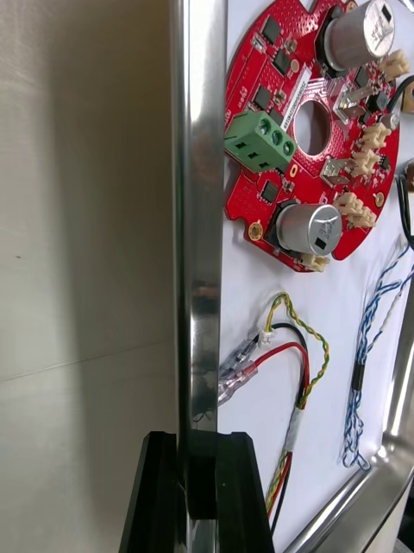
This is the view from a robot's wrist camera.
### Between point [110, 414] and point [40, 374], which is nearer the lens?
point [40, 374]

### How far does the camera sit from point [90, 350] (cm)?
13.5

### I'm wondering how far point [348, 120] is from the board near [254, 194]. Give it in cm.
6.6

### Is the board near [254, 194] nearer than 25 cm to the camera or not?
yes

### What's the camera depth reading for point [322, 130] (cm)?
16.5

### What's the distance to point [280, 361] from the camera position (cm)?
20.3

### What distance is point [355, 289] from the camera at (cm)?
23.1

### How much distance separates the camera from point [348, 120] (cm)?
16.5

